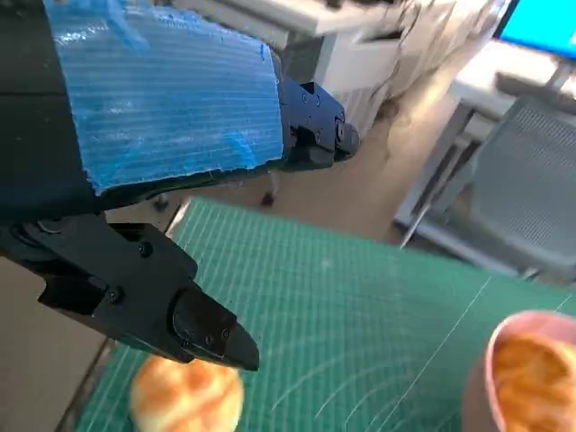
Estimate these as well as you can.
1. the depth at the bun at 187,396, in meters?
0.230 m.
2. Pixel 346,369 or pixel 469,120: which one is nearer the camera?
Pixel 346,369.
3. Need to know if pixel 205,414 is further from the camera than pixel 325,356. True or false?
False.
4. What distance is pixel 281,293 from the camera at, in meters?
0.368 m.
